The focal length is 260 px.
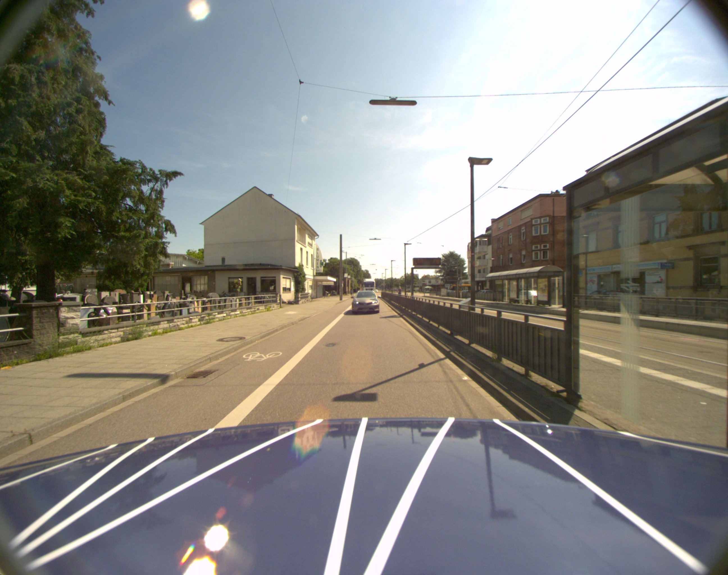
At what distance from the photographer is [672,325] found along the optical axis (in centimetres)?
962

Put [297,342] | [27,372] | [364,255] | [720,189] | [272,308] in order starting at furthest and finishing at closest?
[364,255] > [272,308] > [297,342] > [27,372] > [720,189]

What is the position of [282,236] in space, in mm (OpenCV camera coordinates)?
(-9726, -6302, 30108)

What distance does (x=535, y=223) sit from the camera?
116ft

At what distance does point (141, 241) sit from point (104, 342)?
4.96m

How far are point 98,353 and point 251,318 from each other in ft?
23.8

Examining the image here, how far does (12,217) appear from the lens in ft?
24.0

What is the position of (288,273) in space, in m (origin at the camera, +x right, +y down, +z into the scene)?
(-8.06, -1.71, 26.65)

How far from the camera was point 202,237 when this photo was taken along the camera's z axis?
32.1 meters

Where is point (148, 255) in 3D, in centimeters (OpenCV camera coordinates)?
(-868, -140, 1024)

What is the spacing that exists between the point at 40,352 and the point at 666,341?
16534mm

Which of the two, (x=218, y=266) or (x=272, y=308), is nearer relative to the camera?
(x=272, y=308)

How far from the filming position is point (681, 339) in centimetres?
871

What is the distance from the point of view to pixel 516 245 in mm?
40896

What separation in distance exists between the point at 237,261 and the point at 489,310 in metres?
28.5

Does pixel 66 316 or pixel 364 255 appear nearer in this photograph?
pixel 66 316

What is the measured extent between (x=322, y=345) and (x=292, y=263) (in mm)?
23596

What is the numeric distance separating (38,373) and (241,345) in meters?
3.70

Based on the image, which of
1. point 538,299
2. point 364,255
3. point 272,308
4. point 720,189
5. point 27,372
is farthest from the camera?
point 364,255

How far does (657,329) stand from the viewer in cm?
1015

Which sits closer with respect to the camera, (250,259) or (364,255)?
(250,259)

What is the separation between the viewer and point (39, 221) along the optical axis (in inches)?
289

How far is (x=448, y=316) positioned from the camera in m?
7.89
